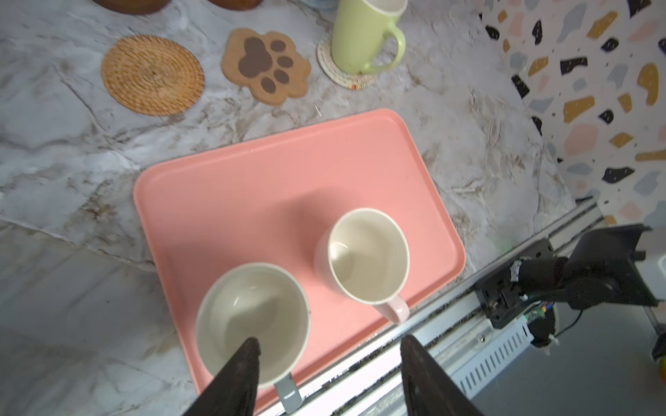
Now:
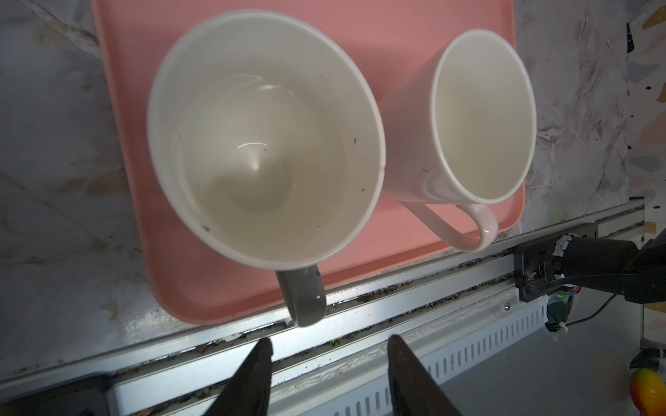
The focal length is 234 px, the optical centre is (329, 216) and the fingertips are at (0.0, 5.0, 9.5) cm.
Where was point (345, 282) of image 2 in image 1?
[334, 360]
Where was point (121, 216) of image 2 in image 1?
[177, 362]
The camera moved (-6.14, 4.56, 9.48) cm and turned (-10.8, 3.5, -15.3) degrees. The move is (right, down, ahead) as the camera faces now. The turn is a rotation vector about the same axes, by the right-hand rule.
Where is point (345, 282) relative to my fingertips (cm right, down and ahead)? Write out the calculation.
Same point in image 1: (334, 360)
Lens distortion: small
Without the rotation = (334, 360) rotated by (10.8, -3.5, 15.3) degrees = (291, 301)
Parallax in x = 291 - 345 = -54 px
Pixels from centre = 291 - 329 = -38 px
Depth = (focal length * move right - pixels from centre * move ahead) / parallax = (234 * (-6.14) - (-38) * 9.48) / (-54) = (-1436.76 - (-360.24)) / (-54) = -1076.52 / (-54) = 19.9 cm
Right of the camera: about 1.4 cm
Down from the camera: about 5.3 cm
Offset = (right, down, depth) - fingertips = (1.4, 5.3, 19.9) - (0.0, 5.0, 9.5) = (1.4, 0.3, 10.4) cm
Between the fingers? no
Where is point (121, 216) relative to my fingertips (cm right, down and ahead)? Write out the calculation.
Same point in image 1: (177, 362)
Lens distortion: small, but non-square pixels can throw off triangulation
Depth: about 14.5 cm
Right of the camera = (x - centre x) * depth / focal length = (121 - 329) * 14.5 / 234 = -12.9 cm
Down from the camera = (y - centre y) * depth / focal length = (216 - 216) * 14.5 / 234 = 0.0 cm
Offset = (right, down, depth) - fingertips = (-12.9, 0.0, 14.5) - (0.0, 5.0, 9.5) = (-12.9, -5.0, 5.0) cm
Between the fingers? no
